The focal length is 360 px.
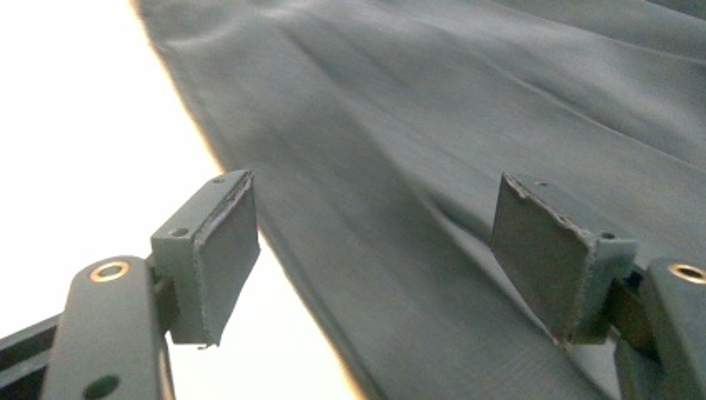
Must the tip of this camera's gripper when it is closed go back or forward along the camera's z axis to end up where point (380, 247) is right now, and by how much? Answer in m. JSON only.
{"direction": "forward", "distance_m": 0.044}

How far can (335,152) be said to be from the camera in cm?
17.7

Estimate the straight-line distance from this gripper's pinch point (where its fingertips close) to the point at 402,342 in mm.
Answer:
55

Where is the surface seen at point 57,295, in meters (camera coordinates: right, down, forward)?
(-0.110, 0.036, 0.134)

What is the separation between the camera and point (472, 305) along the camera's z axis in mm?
148

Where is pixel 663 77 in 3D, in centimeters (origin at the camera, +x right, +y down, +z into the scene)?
(19.3, -7.7, 22.4)

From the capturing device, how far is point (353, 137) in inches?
7.10

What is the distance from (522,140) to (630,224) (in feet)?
0.21

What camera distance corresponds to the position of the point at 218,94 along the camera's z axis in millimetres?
189

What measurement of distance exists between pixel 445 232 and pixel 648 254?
0.323 ft

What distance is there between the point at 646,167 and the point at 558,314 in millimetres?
162

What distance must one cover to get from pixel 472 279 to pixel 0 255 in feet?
0.62

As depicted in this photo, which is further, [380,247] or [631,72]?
[631,72]

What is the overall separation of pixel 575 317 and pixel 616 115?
183 mm

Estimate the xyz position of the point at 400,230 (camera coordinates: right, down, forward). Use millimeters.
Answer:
(21, 14, 162)

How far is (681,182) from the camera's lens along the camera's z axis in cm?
18.6

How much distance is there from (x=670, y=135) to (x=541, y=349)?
0.15m

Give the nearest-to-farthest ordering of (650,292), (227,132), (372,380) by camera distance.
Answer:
(650,292) → (372,380) → (227,132)

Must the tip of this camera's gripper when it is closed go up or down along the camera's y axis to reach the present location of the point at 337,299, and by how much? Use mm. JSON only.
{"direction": "down", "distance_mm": 32}

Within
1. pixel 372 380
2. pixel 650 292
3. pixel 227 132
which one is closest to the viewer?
pixel 650 292

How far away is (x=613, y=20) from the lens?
24.9 cm

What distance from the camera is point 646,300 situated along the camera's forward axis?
63mm

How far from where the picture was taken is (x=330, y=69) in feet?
0.68

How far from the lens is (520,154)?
0.19m

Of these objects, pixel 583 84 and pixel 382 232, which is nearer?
pixel 382 232

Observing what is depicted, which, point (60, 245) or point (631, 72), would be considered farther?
point (631, 72)

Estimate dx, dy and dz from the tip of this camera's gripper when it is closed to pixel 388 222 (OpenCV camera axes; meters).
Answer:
(0.006, 0.003, 0.050)
